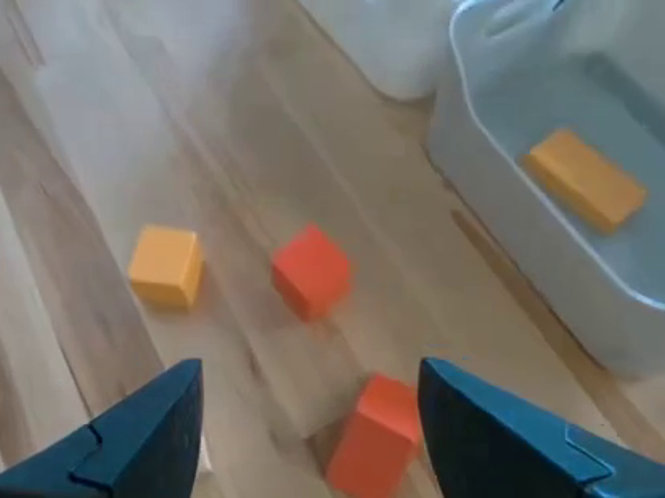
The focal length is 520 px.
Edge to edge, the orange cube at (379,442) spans 3cm.
